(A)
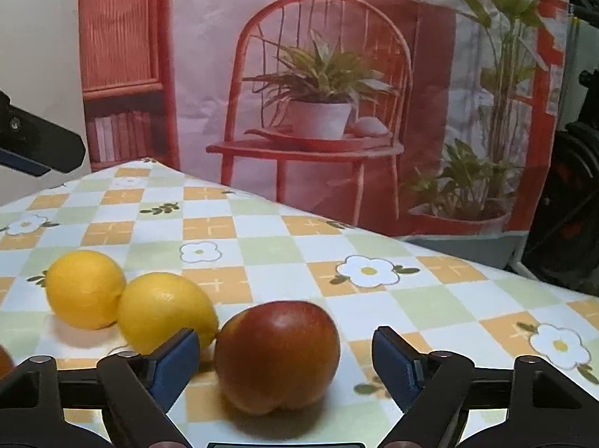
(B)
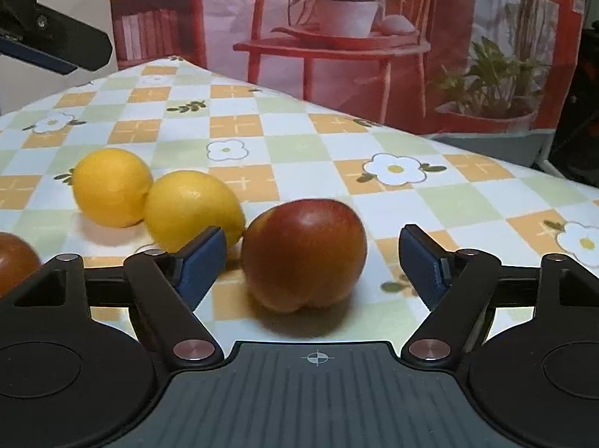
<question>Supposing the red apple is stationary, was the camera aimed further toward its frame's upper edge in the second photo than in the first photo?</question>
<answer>No</answer>
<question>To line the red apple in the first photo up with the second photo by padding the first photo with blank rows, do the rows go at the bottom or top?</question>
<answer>Bottom</answer>
